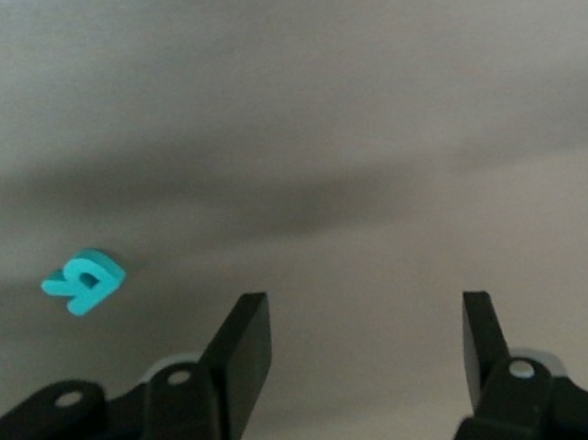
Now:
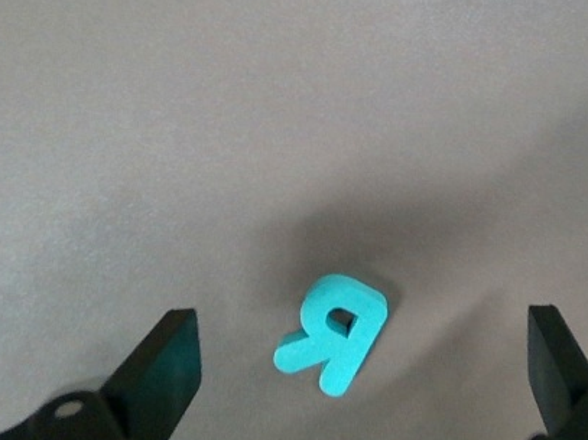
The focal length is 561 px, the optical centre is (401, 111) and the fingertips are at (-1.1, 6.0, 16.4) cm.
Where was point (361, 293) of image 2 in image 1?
[104, 270]
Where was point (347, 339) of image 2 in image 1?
[90, 290]
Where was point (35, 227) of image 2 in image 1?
out of view
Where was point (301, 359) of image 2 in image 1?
[58, 290]
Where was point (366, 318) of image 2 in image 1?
[105, 283]
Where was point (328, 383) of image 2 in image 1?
[73, 307]
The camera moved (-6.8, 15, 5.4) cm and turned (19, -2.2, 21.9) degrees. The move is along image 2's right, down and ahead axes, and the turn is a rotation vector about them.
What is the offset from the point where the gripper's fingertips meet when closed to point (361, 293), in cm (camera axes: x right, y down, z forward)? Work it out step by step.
In image 1: (104, 270)
Lens distortion: small
Without the rotation = (104, 270) rotated by (-19, 2.2, -21.9) degrees = (207, 615)
Shift in y = 615 − 293 = 322 px
Pixels from centre = 615 − 111 = 504 px
Depth = (focal length × move down − pixels from centre × move ahead) / shift = (561 × 15 − 504 × 5.4) / 322 = (8415 − 2721.6) / 322 = 5693.4 / 322 = 17.7 cm
Right of the camera = (x − centre x) × depth / focal length = (361 − 401) × 17.7 / 561 = -1.3 cm
Down from the camera = (y − centre y) × depth / focal length = (293 − 111) × 17.7 / 561 = 5.7 cm
From the fingertips = (right, down, depth) − fingertips = (-1.3, 5.7, 17.7) − (-1.1, 6.0, 16.4) = (-0.2, -0.3, 1.3) cm
Would the fingertips close on that exact spot? maybe
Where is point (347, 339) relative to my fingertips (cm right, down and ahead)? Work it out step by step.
In image 1: (90, 290)
Lens distortion: small
Without the rotation = (90, 290) rotated by (-19, 2.2, -21.9) degrees = (197, 650)
Shift in y = 650 − 339 = 311 px
Pixels from centre = 650 − 111 = 539 px
Depth = (focal length × move down − pixels from centre × move ahead) / shift = (561 × 15 − 539 × 5.4) / 311 = (8415 − 2910.6) / 311 = 5504.4 / 311 = 17.7 cm
Right of the camera = (x − centre x) × depth / focal length = (347 − 401) × 17.7 / 561 = -1.7 cm
Down from the camera = (y − centre y) × depth / focal length = (339 − 111) × 17.7 / 561 = 7.2 cm
From the fingertips = (right, down, depth) − fingertips = (-1.7, 7.2, 17.7) − (-1.1, 6.0, 16.4) = (-0.6, 1.2, 1.3) cm
Would the fingertips close on that exact spot? maybe
